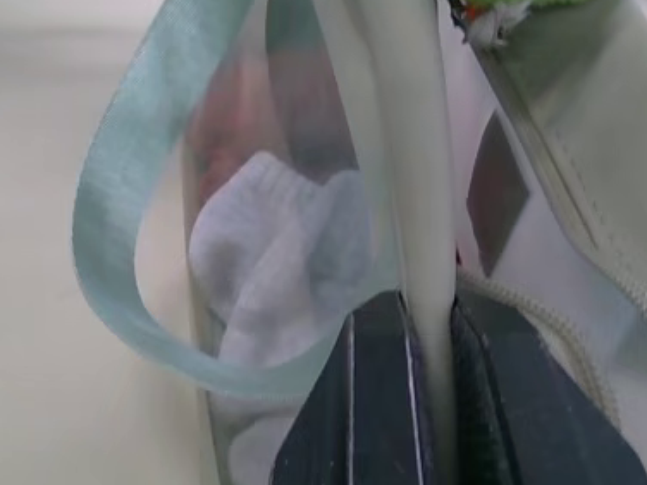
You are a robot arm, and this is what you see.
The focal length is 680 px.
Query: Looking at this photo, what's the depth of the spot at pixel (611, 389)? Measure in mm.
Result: Roughly 96 mm
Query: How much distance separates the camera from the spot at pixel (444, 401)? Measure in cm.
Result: Roughly 8.1 cm
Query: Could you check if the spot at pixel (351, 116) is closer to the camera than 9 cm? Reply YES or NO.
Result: NO
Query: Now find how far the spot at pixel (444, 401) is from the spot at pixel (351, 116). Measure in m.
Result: Roughly 0.061 m
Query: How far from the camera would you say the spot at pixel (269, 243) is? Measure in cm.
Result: Roughly 20.2 cm
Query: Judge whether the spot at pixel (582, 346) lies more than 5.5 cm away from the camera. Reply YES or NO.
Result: YES
